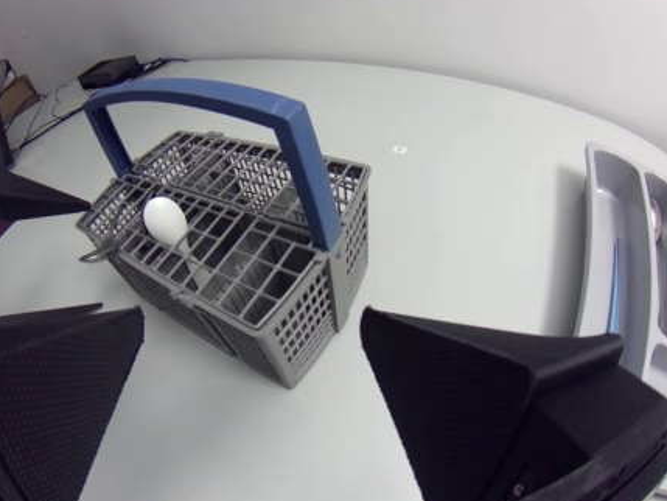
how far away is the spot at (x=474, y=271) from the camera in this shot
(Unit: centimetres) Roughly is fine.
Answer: 33 cm
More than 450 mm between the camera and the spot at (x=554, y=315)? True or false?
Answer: false
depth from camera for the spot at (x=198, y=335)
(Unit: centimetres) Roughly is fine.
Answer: 31 cm
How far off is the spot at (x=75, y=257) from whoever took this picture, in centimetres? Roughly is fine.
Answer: 39 cm
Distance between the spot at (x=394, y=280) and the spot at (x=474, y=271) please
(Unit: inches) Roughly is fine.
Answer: 3 in
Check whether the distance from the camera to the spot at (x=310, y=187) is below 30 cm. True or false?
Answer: true
